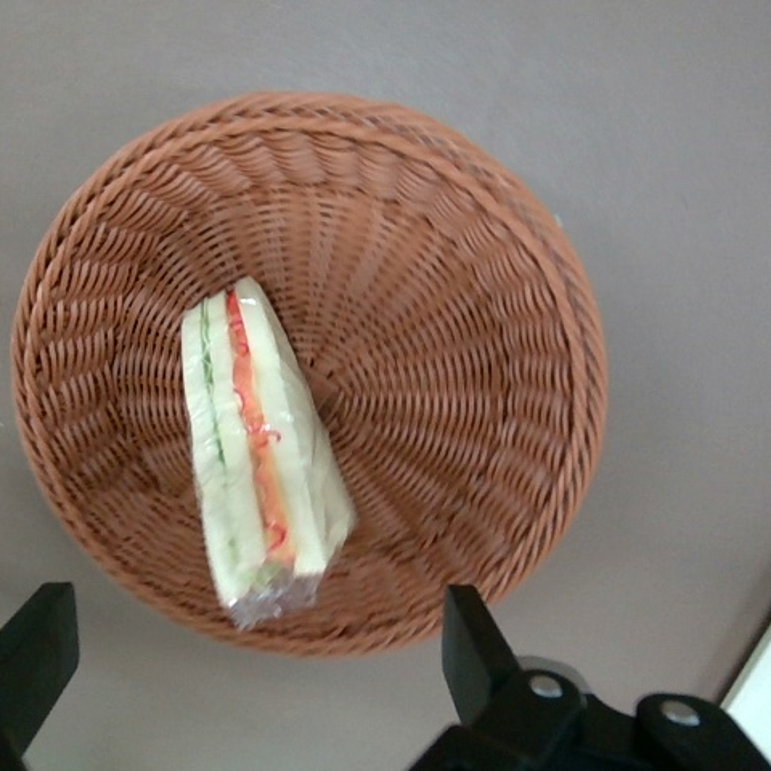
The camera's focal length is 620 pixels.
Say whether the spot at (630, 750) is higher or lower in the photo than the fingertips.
lower
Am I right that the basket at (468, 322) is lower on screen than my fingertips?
no
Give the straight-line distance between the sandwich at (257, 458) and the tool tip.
11.1 cm
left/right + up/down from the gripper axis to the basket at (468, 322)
9.5 cm right and 6.2 cm up
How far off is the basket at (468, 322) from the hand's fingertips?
20.8 cm
